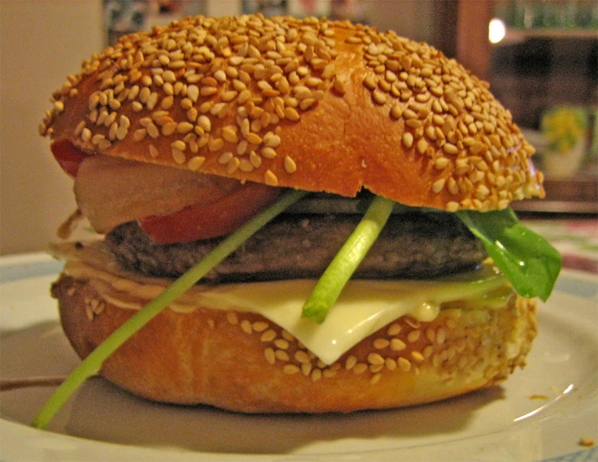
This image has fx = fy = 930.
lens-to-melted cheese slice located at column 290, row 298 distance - 0.200 m
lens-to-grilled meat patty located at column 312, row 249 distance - 0.209 m
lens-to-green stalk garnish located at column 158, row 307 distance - 0.198 m
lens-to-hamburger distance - 0.213 m
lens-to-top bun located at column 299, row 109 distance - 0.198 m
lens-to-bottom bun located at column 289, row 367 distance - 0.204 m
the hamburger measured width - 0.114 m
